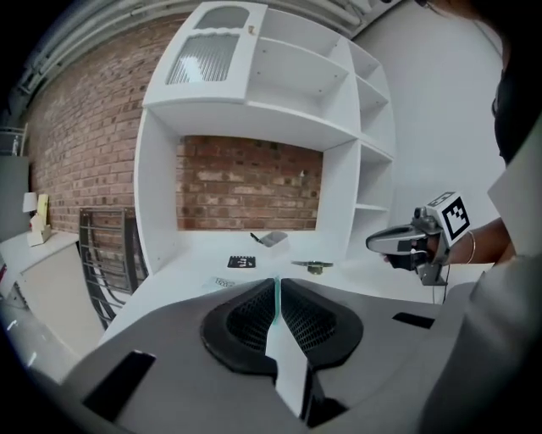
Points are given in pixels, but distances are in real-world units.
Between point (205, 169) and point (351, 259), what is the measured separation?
81.3cm

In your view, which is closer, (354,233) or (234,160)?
(234,160)

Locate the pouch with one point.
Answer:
[223, 283]

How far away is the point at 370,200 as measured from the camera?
2.001 ft

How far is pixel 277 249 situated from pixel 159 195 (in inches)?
19.42

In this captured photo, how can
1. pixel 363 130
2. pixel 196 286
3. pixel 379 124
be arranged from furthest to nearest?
pixel 363 130, pixel 379 124, pixel 196 286

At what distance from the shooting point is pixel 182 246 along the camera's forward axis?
1.677ft

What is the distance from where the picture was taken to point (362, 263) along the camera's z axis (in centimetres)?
50.1

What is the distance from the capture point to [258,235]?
0.59 m

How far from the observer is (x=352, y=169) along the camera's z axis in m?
0.43

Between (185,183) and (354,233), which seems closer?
(185,183)

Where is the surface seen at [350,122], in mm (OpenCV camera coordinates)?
(296, -368, 392)

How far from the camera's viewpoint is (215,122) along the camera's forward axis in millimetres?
364

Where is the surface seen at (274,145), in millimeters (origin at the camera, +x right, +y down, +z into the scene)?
(1, -370, 617)

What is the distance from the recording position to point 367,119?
21.88 inches

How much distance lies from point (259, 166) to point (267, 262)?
45.6 cm

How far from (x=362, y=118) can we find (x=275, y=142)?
58.2cm

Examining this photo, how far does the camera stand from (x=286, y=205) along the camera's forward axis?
707 mm
